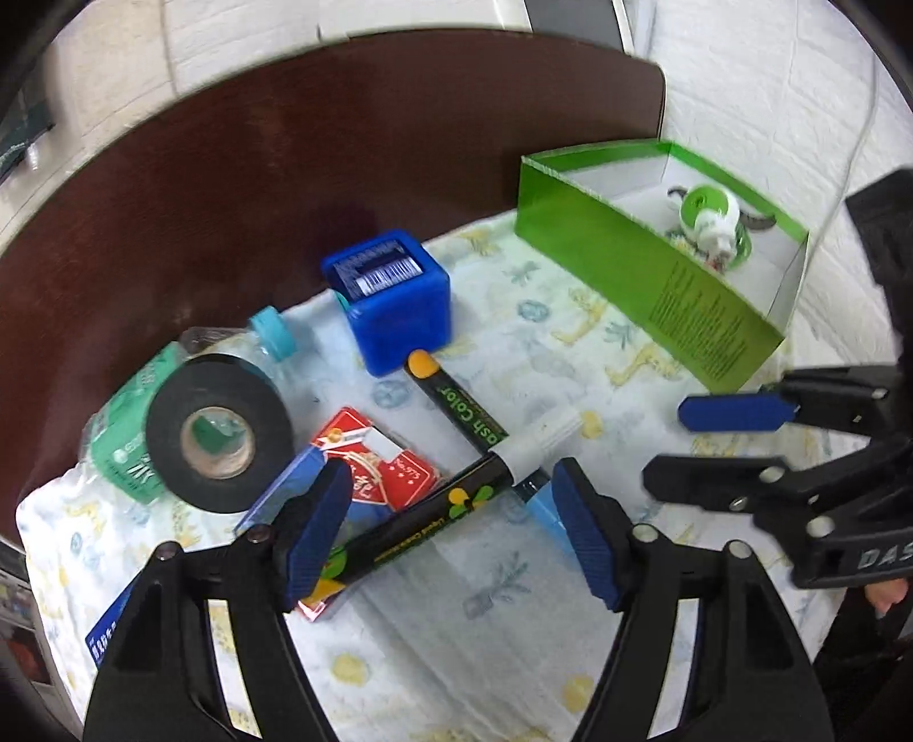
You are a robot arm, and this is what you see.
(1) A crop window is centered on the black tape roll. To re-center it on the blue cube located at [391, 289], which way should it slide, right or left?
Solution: right
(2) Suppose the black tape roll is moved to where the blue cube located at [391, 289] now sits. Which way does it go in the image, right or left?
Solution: right
